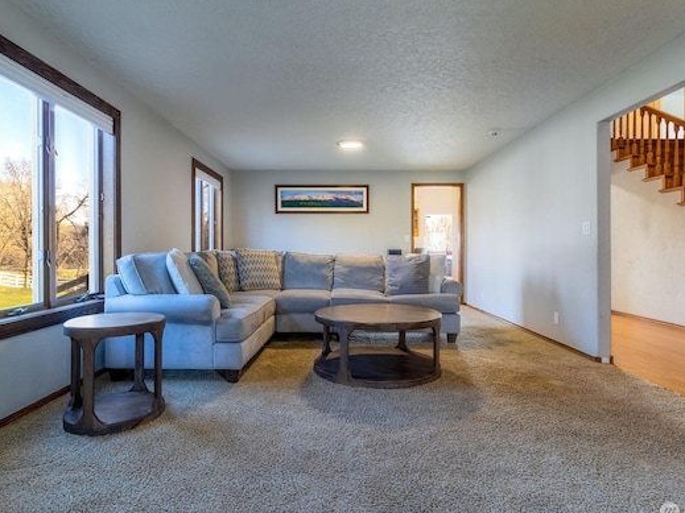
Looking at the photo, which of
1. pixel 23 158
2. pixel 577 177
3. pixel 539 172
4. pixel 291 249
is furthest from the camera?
pixel 291 249

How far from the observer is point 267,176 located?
6605 millimetres

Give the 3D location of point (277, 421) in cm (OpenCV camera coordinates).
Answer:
(-35, 89, 214)

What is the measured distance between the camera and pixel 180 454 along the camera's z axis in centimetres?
178

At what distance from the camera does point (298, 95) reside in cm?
339

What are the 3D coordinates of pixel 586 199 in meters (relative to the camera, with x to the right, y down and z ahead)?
(2.07, -0.48, 3.42)

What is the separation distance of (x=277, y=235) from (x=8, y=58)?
182 inches

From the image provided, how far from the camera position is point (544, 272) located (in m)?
4.12

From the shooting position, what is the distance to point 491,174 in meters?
5.54

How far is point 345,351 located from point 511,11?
228 centimetres

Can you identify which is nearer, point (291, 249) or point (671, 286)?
point (671, 286)

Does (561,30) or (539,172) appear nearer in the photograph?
(561,30)

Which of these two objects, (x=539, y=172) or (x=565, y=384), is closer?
(x=565, y=384)

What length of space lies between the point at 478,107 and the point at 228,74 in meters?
2.24

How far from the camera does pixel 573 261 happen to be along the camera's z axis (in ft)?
11.8

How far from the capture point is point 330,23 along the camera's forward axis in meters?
2.28

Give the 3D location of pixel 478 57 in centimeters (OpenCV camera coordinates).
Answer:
(93, -136, 272)

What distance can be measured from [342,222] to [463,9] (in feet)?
15.1

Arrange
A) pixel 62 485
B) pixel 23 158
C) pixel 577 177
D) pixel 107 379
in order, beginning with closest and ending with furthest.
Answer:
pixel 62 485 < pixel 23 158 < pixel 107 379 < pixel 577 177

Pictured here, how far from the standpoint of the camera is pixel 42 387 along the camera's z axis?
2.36 m

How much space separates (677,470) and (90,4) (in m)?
3.57

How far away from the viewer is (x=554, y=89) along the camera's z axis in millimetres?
3288

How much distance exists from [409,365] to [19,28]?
3.26 m
